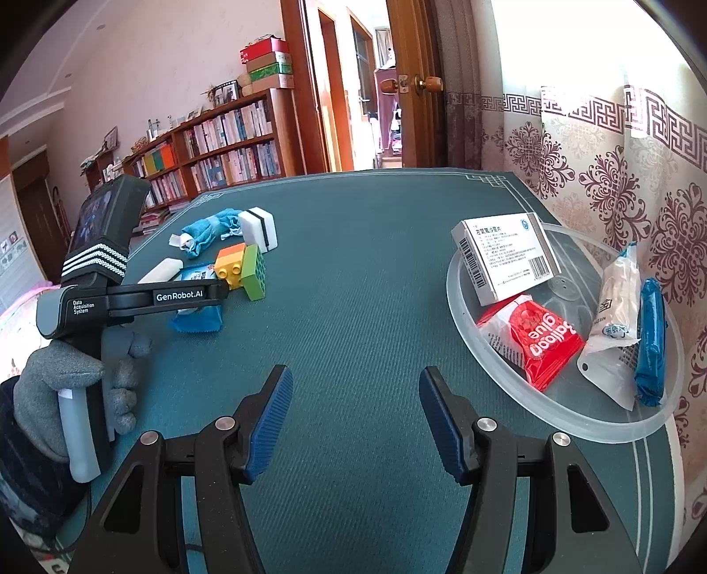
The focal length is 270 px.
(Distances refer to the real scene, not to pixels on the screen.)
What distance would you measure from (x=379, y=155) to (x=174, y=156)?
2377 mm

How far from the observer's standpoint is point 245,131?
1265 millimetres

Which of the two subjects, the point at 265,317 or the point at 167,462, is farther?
the point at 265,317

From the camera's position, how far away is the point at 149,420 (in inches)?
6.00

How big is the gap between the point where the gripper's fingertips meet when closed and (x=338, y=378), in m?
0.048

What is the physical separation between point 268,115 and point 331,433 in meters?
1.558

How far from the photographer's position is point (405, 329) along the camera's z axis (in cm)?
19.8

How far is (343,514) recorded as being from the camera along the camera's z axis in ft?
0.348

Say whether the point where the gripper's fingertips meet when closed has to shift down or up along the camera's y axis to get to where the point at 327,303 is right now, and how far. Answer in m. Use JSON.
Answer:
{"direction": "up", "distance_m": 0.032}

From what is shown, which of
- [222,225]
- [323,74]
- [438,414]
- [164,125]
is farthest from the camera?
[164,125]

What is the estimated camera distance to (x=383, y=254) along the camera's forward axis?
0.914 feet

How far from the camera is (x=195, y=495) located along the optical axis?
0.366ft

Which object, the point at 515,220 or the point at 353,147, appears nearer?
the point at 515,220

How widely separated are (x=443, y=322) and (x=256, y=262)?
175 millimetres

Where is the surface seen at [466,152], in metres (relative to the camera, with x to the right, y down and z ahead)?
(0.413, -0.540, 0.839)

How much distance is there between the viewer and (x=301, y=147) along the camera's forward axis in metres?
1.405

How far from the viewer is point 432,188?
0.411 metres

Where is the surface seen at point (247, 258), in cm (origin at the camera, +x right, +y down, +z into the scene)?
(-10.6, -4.0, 25.3)

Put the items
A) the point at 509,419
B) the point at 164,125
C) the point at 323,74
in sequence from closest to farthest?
the point at 509,419, the point at 323,74, the point at 164,125

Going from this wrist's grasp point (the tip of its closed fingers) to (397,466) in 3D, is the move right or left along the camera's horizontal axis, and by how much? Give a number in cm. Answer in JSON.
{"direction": "right", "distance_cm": 2.2}

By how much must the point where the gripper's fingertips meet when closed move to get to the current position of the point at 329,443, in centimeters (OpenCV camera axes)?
(-1.5, 4.6, 1.0)

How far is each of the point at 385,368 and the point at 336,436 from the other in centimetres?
5.6

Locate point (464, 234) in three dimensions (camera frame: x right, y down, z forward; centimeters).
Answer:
(7.9, -4.7, 18.2)

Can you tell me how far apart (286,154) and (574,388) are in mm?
1537

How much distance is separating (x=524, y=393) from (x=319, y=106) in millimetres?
1652

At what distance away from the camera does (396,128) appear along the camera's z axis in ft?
8.454

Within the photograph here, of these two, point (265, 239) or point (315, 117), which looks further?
point (315, 117)
